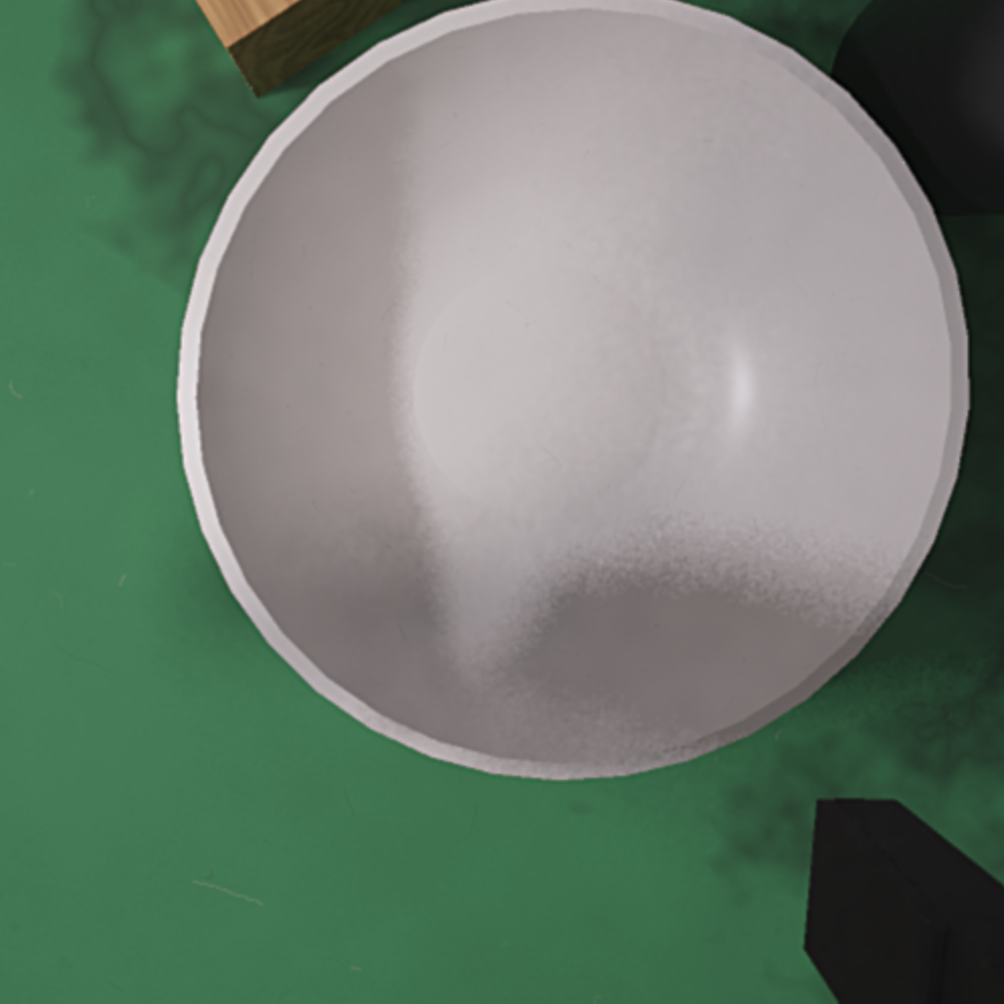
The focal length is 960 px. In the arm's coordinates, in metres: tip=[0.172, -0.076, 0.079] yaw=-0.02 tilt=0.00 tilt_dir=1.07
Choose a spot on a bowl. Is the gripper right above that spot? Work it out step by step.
Bowl: pixel (572, 384)
Spot straight below the gripper: (395, 650)
Offset right in the image ≈ 0.035 m
Offset up in the image ≈ 0.052 m
Image right, in the arm's axes = (cos(yaw), sin(yaw)) = (cos(-0.02), sin(-0.02)) = (1.000, -0.020)
Image up, in the arm's axes = (-sin(yaw), cos(yaw)) = (0.020, 1.000)
Move = offset right * image right + offset up * image up = 0.035 * (1.000, -0.020) + 0.052 * (0.020, 1.000) = (0.036, 0.051) m
Goal = tip + move = (0.172, -0.076) + (0.036, 0.051) = (0.208, -0.025) m
Distance to move = sqrt(0.036^2 + 0.051^2) = 0.062 m
Lined up (within 0.02 m)? 0.062 >= 0.02, so no
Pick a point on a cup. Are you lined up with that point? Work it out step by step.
Cup: pixel (1002, 63)
Spot straight below the gripper: (395, 650)
Offset right in the image ≈ 0.080 m
Offset up in the image ≈ 0.100 m
Image right, in the arm's axes = (cos(yaw), sin(yaw)) = (cos(-0.02), sin(-0.02)) = (1.000, -0.020)
Image up, in the arm's axes = (-sin(yaw), cos(yaw)) = (0.020, 1.000)
Move = offset right * image right + offset up * image up = 0.080 * (1.000, -0.020) + 0.100 * (0.020, 1.000) = (0.082, 0.098) m
Goal = tip + move = (0.172, -0.076) + (0.082, 0.098) = (0.254, 0.022) m
Distance to move = sqrt(0.082^2 + 0.098^2) = 0.128 m
Lined up (within 0.02 m)? 0.128 >= 0.02, so no
